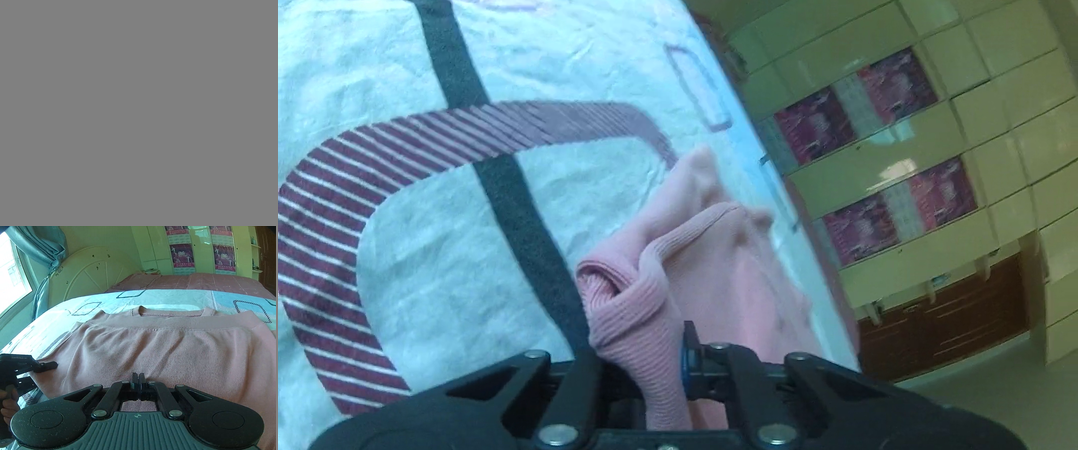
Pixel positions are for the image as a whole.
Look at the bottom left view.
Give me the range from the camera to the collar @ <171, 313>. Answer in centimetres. 29.6
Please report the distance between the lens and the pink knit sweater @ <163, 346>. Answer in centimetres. 20.2
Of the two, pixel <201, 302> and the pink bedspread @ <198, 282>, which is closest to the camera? pixel <201, 302>
